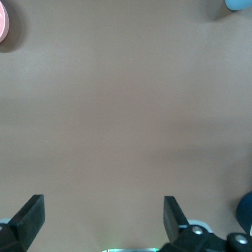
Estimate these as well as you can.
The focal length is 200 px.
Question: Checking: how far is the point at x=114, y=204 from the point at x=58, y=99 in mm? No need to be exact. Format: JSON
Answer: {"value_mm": 368}

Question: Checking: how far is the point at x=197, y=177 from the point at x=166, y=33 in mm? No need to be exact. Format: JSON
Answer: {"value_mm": 423}

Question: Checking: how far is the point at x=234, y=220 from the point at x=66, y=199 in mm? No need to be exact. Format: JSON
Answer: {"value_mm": 543}

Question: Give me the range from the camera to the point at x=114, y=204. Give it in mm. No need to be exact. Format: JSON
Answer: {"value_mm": 643}

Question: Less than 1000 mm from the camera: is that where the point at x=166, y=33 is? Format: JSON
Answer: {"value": true}

